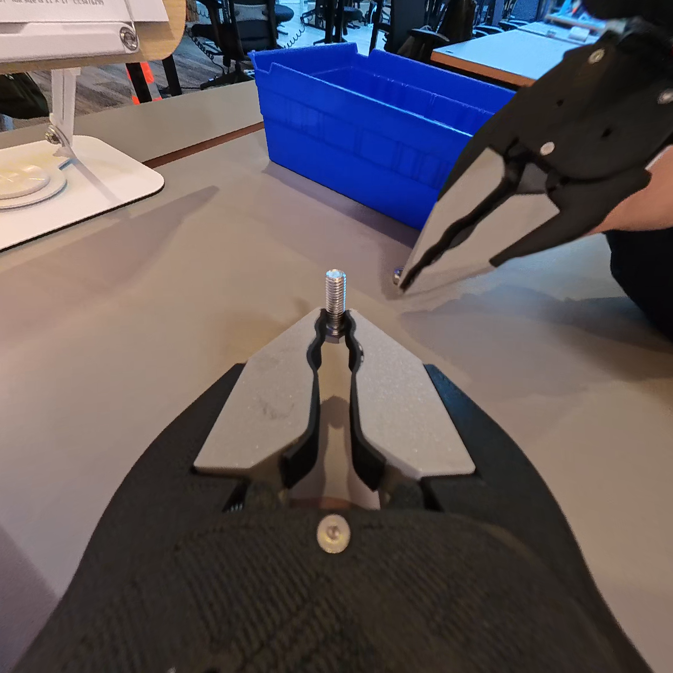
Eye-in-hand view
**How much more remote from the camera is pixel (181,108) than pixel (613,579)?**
~29.5 cm.

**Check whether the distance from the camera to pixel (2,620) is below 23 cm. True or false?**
True.

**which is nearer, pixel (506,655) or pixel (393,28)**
Pixel (506,655).

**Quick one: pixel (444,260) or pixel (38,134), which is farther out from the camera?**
Pixel (38,134).

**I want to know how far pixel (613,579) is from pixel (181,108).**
~69.1 cm.

